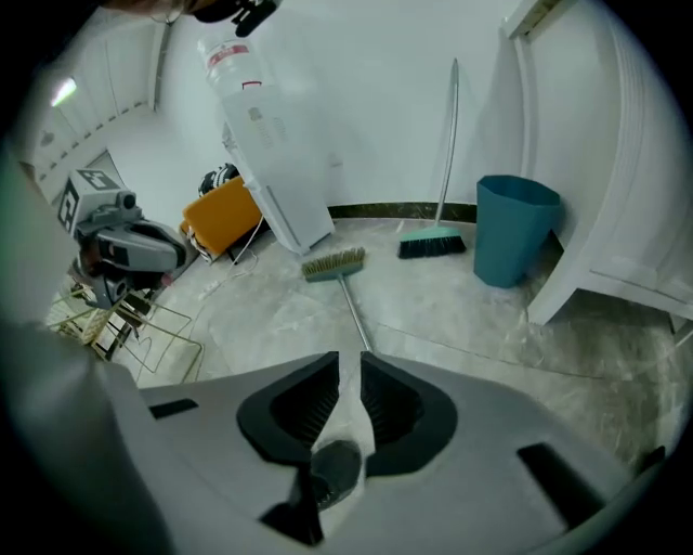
Point to a broom, then give the depth in m.
(332, 263), 0.697 m
Quick one: the point at (303, 245) or the green brush near (433, 245), which is farther out from the camera?
The point at (303, 245)
